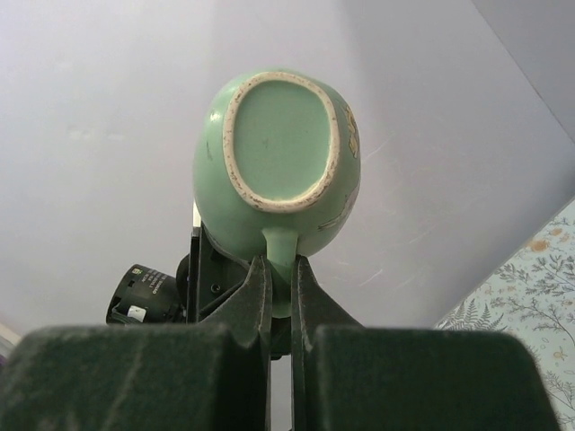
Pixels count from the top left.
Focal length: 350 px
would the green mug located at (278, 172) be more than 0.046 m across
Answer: yep
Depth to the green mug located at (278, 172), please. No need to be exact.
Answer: Its depth is about 13 cm.
